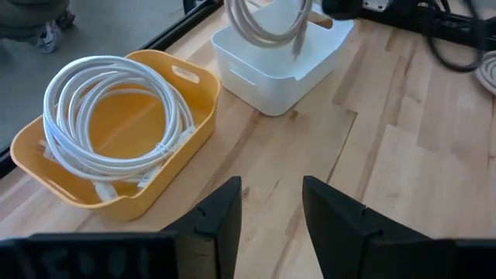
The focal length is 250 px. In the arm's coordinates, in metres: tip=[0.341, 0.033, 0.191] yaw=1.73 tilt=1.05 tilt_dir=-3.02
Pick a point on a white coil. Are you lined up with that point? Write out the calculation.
White coil: at (116, 116)
Going straight down, the gripper lands: below the picture
Error right in the picture: about -0.186 m
Error up in the picture: about 0.192 m
Picture right, in the arm's axes = (cos(yaw), sin(yaw)) = (cos(1.73), sin(1.73)) = (-0.159, 0.987)
Picture up, in the arm's axes = (-sin(yaw), cos(yaw)) = (-0.987, -0.159)
Move = error right * picture right + error up * picture up = -0.186 * (-0.159, 0.987) + 0.192 * (-0.987, -0.159) = (-0.160, -0.214) m
Target = tip + move = (0.341, 0.033) + (-0.160, -0.214) = (0.181, -0.181) m
Distance to move = sqrt((-0.160)^2 + (-0.214)^2) = 0.267 m
Lined up (within 0.02 m)? 0.267 >= 0.02, so no
